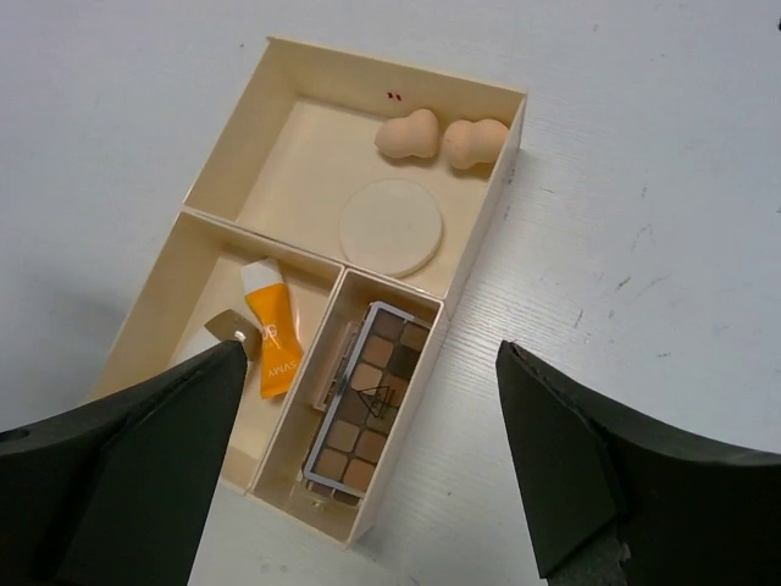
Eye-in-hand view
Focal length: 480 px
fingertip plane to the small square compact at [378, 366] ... 0.10 meters.
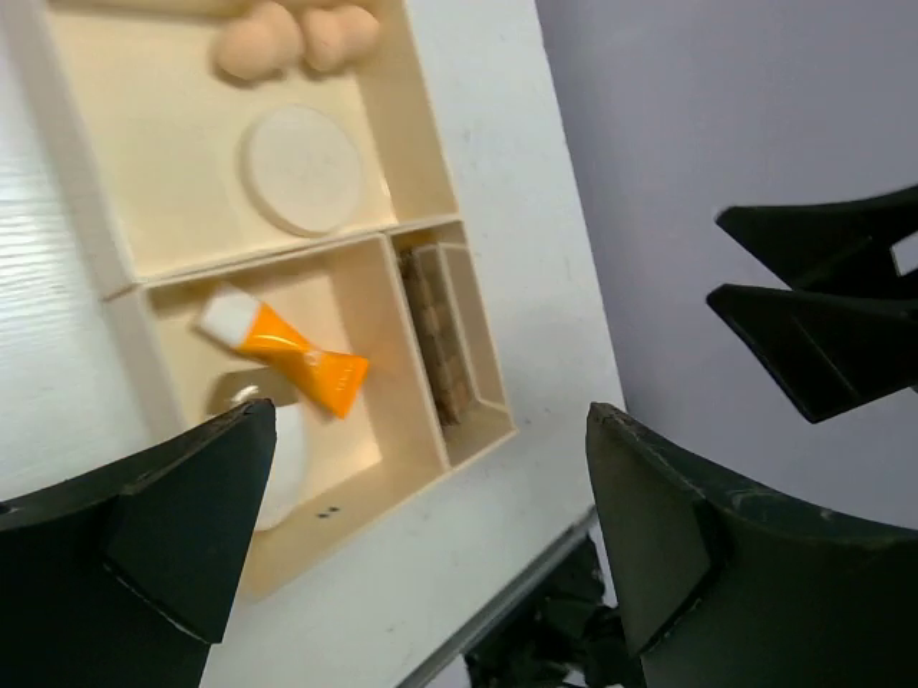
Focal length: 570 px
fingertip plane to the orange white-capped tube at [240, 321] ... 0.14 meters.
